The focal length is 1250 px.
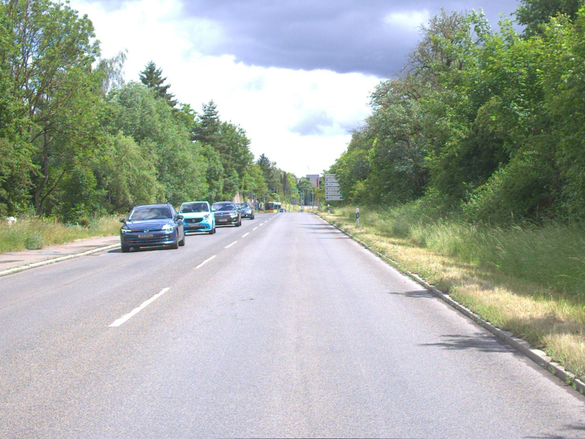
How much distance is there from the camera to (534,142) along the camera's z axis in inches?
1594

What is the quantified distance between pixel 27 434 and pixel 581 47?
24.4 meters

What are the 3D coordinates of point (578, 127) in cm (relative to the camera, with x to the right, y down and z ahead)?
(752, -240, 3286)

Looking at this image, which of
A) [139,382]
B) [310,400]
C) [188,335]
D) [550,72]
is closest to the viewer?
[310,400]

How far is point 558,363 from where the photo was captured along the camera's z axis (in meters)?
11.2

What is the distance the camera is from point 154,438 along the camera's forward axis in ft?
26.3

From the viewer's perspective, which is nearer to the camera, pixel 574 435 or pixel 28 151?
pixel 574 435

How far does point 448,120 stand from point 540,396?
4452 centimetres

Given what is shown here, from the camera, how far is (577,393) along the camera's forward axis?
9.83 meters

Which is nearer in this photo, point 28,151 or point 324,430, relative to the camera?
point 324,430

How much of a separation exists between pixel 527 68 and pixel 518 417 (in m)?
31.8

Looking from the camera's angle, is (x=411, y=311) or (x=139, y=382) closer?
(x=139, y=382)

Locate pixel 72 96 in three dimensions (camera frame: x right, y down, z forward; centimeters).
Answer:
(-1067, -594, 6098)

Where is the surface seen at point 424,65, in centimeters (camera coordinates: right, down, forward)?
(695, -808, 6597)

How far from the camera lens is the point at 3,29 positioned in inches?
2199

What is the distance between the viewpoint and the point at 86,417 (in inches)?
347

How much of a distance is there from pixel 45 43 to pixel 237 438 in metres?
60.5

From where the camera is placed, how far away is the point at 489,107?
4794 cm

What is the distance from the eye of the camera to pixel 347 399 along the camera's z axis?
31.4 ft

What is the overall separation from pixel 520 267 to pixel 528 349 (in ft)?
41.0

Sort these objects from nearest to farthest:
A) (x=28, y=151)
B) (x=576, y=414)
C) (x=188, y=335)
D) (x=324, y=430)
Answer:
(x=324, y=430) → (x=576, y=414) → (x=188, y=335) → (x=28, y=151)

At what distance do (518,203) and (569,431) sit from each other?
29.2 meters

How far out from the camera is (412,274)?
25225mm
